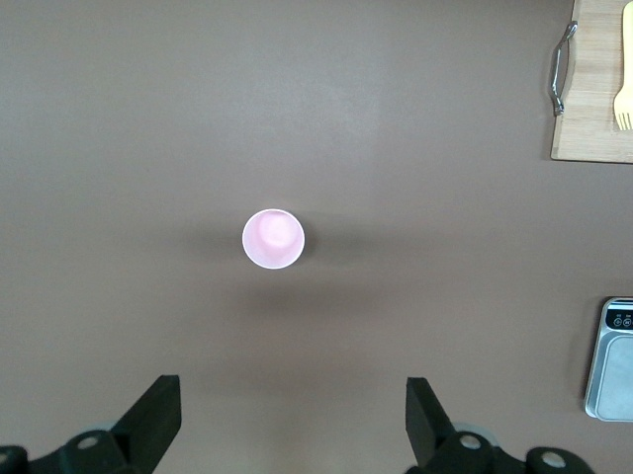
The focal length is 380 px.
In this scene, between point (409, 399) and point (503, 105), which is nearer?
point (409, 399)

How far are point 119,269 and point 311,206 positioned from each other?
294 mm

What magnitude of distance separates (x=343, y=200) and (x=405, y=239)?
0.106 m

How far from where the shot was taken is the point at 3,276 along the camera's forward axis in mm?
554

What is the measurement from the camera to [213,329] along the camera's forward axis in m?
0.579

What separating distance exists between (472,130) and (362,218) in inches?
7.66

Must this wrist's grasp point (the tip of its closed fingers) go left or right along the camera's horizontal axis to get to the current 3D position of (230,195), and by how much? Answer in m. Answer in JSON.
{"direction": "left", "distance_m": 0.114}

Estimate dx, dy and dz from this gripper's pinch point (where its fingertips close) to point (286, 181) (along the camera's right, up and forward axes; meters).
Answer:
(-0.036, 0.147, 0.373)

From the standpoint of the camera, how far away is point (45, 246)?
54.6 centimetres

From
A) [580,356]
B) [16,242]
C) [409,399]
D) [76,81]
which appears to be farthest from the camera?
[580,356]

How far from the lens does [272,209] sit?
0.527 metres

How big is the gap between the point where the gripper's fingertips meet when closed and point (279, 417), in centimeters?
50.1

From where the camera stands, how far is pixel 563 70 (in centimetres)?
51.6

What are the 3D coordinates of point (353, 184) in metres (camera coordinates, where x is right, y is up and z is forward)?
(0.048, 0.081, 0.541)

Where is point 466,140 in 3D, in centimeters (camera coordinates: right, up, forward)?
(20.5, 14.1, 53.2)

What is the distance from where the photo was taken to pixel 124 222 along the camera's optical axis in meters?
0.543

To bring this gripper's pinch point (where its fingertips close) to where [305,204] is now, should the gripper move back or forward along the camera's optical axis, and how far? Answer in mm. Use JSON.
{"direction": "forward", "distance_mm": 381}

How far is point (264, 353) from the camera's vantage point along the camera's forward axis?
1.931 ft

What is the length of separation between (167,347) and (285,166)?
32.7 cm

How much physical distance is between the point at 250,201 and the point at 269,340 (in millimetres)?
212

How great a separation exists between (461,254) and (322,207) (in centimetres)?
21.6

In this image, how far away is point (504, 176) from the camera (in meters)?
0.544

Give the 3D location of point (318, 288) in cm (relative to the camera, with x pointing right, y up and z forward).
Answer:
(-0.1, -7.1, 57.1)

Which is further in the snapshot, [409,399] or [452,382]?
[452,382]

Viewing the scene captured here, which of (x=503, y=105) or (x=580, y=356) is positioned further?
(x=580, y=356)

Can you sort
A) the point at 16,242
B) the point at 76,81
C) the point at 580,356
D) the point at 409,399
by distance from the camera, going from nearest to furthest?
the point at 409,399
the point at 76,81
the point at 16,242
the point at 580,356

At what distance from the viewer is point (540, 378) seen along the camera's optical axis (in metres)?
0.610
